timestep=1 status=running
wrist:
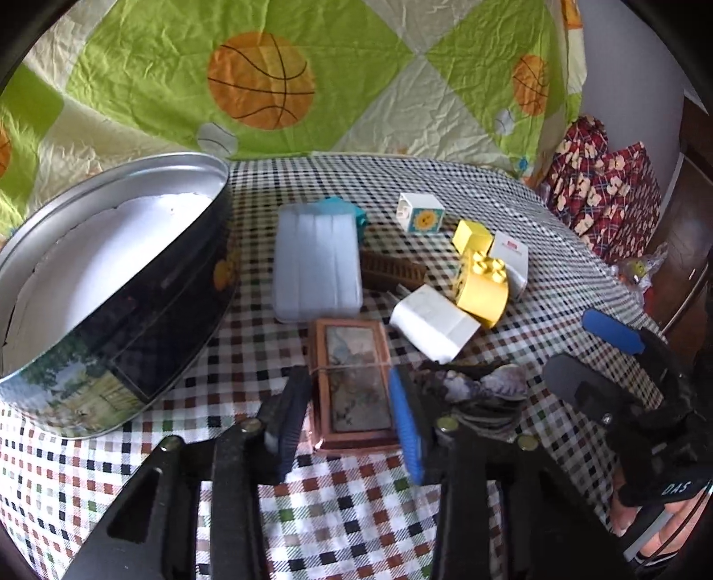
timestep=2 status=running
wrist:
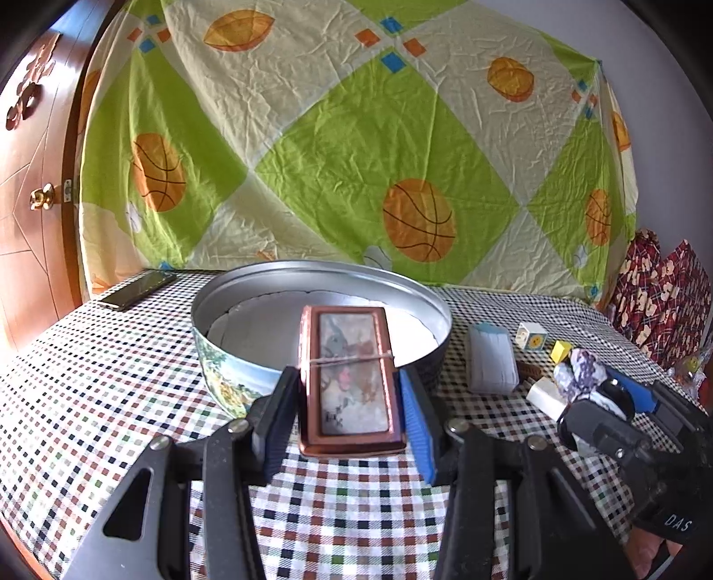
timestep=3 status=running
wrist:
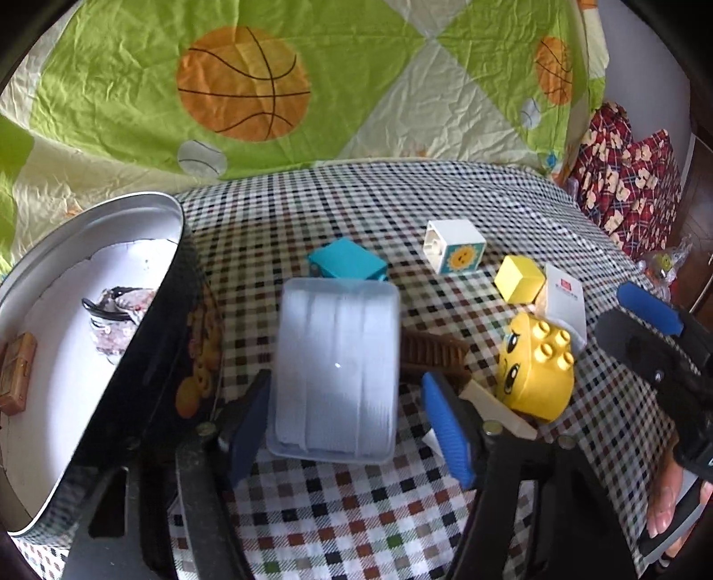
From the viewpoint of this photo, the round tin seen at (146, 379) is 2.9 in away.
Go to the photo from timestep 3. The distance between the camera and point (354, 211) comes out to 10.3 in.
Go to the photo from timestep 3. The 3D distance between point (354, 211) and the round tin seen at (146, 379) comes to 9.3 in.
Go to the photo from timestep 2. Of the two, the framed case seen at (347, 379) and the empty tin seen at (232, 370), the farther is the empty tin.
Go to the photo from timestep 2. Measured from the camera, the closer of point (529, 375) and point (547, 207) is point (529, 375).
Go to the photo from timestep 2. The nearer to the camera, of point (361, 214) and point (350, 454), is point (350, 454).
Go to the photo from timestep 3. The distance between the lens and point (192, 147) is 10.0 in.
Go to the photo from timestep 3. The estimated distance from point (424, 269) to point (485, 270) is 2.3 in.
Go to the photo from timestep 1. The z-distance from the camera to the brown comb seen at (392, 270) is 7.5 in.
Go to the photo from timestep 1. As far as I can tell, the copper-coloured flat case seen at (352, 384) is 4.7 in from the camera.
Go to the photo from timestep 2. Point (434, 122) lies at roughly 15.7 in from the camera.
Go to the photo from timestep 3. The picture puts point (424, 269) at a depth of 8.1 in.
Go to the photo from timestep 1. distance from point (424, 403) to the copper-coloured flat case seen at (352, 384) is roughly 1.5 in
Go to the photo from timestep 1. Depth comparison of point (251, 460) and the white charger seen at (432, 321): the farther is the white charger seen at (432, 321).
